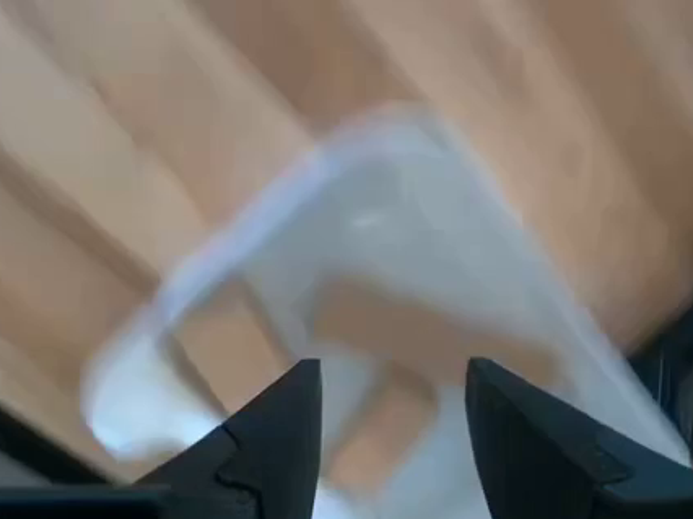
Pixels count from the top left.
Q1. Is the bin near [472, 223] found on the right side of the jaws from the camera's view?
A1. Yes.

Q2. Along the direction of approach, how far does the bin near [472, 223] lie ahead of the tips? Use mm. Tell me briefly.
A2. Close to 144 millimetres.

